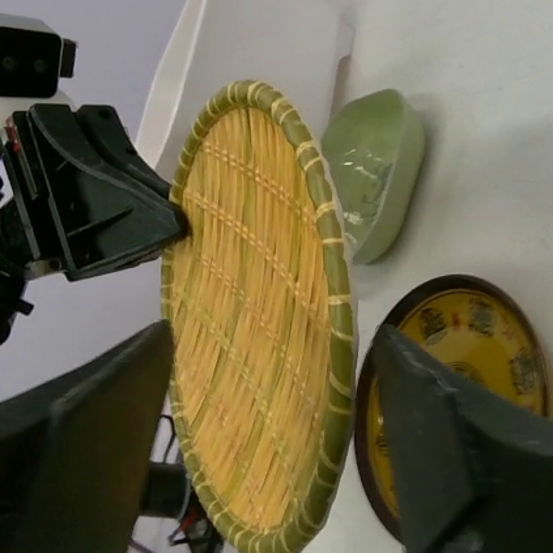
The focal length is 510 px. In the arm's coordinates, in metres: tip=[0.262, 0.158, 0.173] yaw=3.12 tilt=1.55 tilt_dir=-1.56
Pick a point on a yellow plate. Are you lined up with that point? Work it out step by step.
Yellow plate: at (459, 317)
Where the gripper would land if lowered straight down: (316, 345)
Error right in the image ≈ -0.060 m (as if seen from straight overhead; perspective puts the point's pixel right of the landing spot)
Error up in the image ≈ 0.086 m
Image right, in the arm's axes = (cos(yaw), sin(yaw)) = (cos(3.12), sin(3.12)) = (-1.000, 0.022)
Image up, in the arm's axes = (-sin(yaw), cos(yaw)) = (-0.022, -1.000)
Move = error right * image right + error up * image up = -0.060 * (-1.000, 0.022) + 0.086 * (-0.022, -1.000) = (0.058, -0.087) m
Target = tip + move = (0.262, 0.158) + (0.058, -0.087) = (0.320, 0.071) m
Length of the move = sqrt(0.058^2 + (-0.087)^2) = 0.105 m
Lined up (within 0.02 m)? 0.105 >= 0.02, so no
